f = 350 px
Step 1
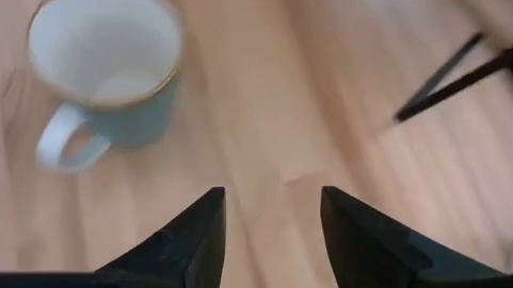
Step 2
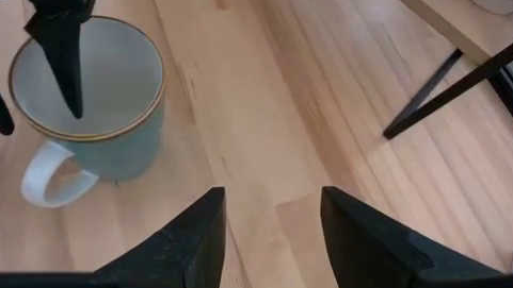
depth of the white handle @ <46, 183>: 20.8 centimetres.
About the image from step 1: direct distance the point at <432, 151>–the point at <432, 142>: 1.0 centimetres.
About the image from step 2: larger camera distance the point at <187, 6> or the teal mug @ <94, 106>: The point at <187, 6>.
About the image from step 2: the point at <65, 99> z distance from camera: 20.4 centimetres.
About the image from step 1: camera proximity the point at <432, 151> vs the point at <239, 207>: The point at <239, 207>.
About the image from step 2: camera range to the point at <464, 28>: 27.0 centimetres.
